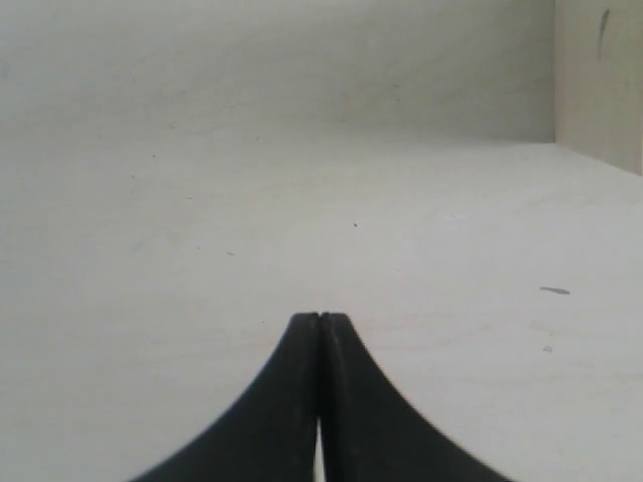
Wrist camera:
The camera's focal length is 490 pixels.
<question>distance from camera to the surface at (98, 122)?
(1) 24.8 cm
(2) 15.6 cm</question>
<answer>(1)</answer>
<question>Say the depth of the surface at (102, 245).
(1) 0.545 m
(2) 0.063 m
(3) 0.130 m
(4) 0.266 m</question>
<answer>(4)</answer>
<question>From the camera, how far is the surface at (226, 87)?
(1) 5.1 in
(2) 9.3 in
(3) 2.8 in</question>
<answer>(2)</answer>
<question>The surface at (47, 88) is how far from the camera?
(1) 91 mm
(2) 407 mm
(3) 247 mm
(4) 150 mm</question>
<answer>(3)</answer>
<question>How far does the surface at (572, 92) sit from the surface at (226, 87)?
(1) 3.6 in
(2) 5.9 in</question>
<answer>(2)</answer>
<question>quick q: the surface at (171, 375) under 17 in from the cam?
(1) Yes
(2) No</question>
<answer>(1)</answer>
